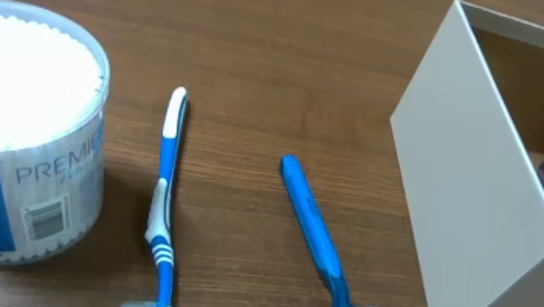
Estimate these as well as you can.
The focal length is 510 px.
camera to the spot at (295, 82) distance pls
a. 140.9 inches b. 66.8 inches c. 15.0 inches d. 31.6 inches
c
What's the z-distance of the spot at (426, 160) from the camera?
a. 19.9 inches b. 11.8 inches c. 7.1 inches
b
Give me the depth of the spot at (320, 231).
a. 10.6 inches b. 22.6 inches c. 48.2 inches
a
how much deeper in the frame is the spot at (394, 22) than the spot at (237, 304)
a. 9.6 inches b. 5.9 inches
a
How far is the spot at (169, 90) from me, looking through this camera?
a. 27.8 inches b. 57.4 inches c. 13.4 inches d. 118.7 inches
c
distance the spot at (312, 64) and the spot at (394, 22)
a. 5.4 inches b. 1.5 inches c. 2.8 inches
a
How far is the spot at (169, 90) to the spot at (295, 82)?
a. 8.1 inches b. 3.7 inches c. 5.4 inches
b
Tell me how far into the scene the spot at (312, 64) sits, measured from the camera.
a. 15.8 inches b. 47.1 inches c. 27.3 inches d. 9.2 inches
a
